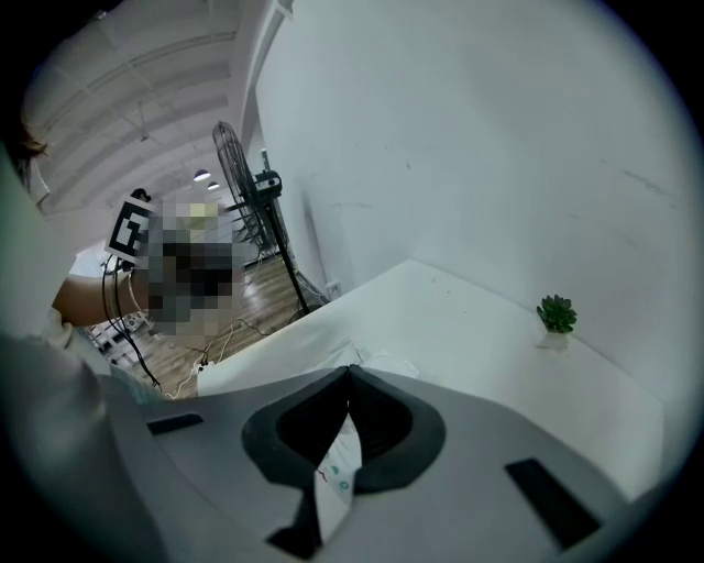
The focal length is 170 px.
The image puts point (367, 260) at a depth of 25.9 in.
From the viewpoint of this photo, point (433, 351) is 9.3 in away.
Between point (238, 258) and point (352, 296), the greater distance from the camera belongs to point (352, 296).
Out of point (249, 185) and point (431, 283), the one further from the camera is point (249, 185).
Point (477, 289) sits 12.5 in from the camera.
